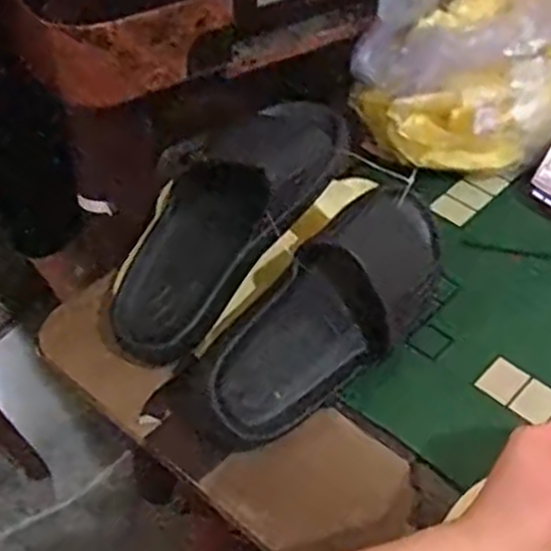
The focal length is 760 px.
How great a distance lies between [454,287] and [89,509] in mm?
670

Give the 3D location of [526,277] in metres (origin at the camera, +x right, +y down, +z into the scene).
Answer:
(0.230, 0.003, 0.701)

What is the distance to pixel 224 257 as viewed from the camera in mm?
591

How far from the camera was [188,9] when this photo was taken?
596mm

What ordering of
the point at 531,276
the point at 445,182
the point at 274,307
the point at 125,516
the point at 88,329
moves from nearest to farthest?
1. the point at 274,307
2. the point at 88,329
3. the point at 531,276
4. the point at 445,182
5. the point at 125,516

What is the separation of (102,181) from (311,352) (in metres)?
0.788

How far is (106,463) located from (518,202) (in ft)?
2.323

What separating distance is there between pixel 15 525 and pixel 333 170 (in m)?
0.729

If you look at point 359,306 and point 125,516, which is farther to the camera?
point 125,516

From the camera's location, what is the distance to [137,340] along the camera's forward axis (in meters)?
0.596

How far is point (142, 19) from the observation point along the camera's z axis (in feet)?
1.897

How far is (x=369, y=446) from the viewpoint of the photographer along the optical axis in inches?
22.13

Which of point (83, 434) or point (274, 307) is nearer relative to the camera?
point (274, 307)

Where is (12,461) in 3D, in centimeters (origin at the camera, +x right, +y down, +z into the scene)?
(-38.1, 27.1, 109.0)

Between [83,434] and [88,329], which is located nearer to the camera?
[88,329]

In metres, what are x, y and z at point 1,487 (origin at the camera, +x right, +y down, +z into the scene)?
(-0.400, 0.310, 1.096)

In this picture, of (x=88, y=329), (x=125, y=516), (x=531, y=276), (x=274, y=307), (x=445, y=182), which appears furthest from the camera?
(x=125, y=516)

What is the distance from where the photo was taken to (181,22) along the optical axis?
60.1cm

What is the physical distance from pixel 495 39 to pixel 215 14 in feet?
0.802

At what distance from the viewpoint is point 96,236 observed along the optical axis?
1.240 metres

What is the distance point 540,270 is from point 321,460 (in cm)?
29.6

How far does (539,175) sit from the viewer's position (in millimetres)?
751

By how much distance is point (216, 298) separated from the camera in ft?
1.955
